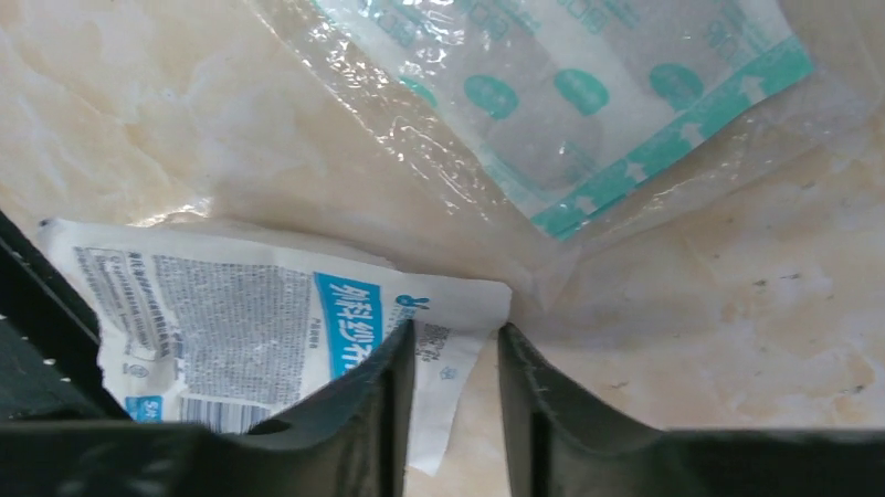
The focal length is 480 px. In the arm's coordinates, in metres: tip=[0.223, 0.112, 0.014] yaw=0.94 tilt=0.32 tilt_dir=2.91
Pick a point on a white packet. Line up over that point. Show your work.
White packet: pixel (239, 319)
Going straight down, the gripper lands at: (456, 334)
Error right in the image ~ -0.057 m
Error up in the image ~ 0.015 m
Image right, in the arm's axes = (cos(yaw), sin(yaw)) = (cos(0.94), sin(0.94)) = (0.590, 0.808)
Image up, in the arm's axes = (-sin(yaw), cos(yaw)) = (-0.808, 0.590)
Move = error right * image right + error up * image up = -0.057 * (0.590, 0.808) + 0.015 * (-0.808, 0.590) = (-0.046, -0.037) m
Goal = tip + move = (0.223, 0.112) + (-0.046, -0.037) = (0.177, 0.075) m
Distance to move = sqrt((-0.046)**2 + (-0.037)**2) = 0.059 m
Already lined up (within 0.02 m)? 0.059 >= 0.02, so no
